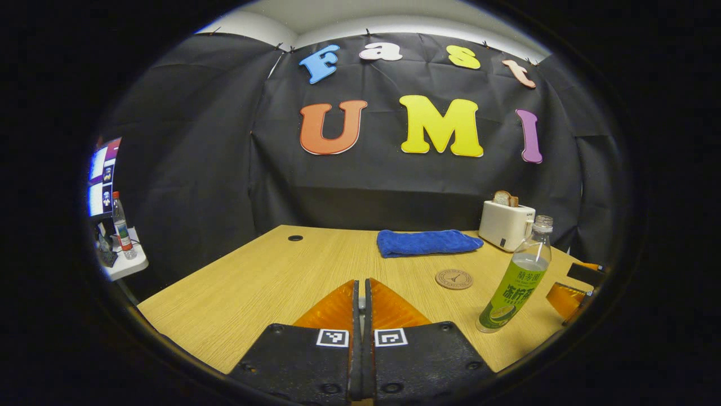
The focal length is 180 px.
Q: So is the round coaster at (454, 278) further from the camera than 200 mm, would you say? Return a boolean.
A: True
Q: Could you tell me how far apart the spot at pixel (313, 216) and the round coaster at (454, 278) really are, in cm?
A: Roughly 59.5 cm
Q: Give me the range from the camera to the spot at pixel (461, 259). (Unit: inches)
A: Roughly 16.1 in
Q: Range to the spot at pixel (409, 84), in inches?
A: Roughly 23.4 in
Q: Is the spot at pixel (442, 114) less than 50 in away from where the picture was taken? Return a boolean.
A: True
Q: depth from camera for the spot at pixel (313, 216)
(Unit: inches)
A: Roughly 29.1 in
